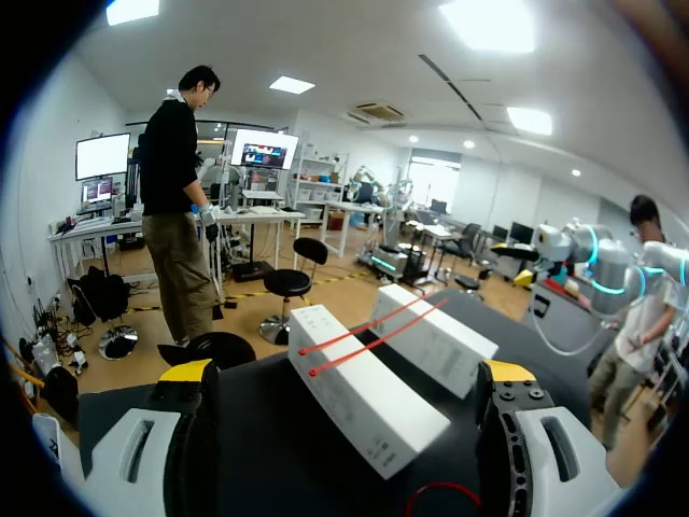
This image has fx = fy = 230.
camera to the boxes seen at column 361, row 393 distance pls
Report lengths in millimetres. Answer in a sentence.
Along the camera's viewing axis, the boxes seen at column 361, row 393 is 227 mm out.
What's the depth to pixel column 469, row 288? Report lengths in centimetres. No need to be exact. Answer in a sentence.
The camera sees pixel column 469, row 288 at a depth of 212 cm.
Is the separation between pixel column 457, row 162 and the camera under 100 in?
no
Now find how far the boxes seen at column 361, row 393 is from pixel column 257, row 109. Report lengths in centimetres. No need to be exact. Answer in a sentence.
Measured point to point, pixel column 257, row 109 and the boxes seen at column 361, row 393 are 548 cm apart.
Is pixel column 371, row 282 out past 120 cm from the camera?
yes
